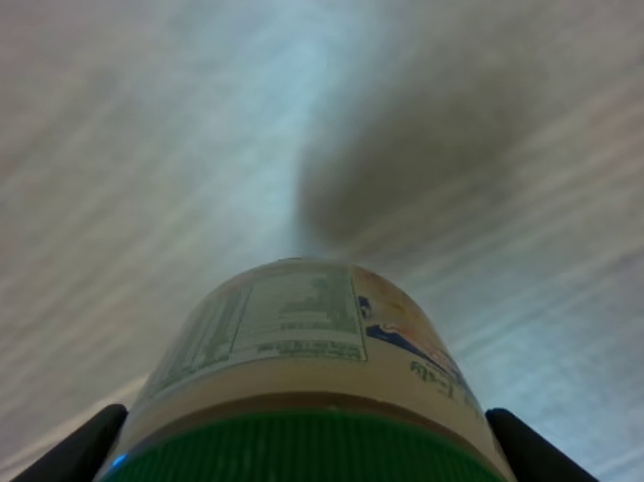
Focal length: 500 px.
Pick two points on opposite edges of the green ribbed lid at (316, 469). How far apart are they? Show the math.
Physical size ~ 5.1 cm
Opposite edges: (113, 469), (487, 469)
Size in the image = 487 - 113 = 374 px
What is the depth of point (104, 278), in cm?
23.5
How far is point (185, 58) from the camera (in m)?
0.201
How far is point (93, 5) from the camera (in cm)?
19.7
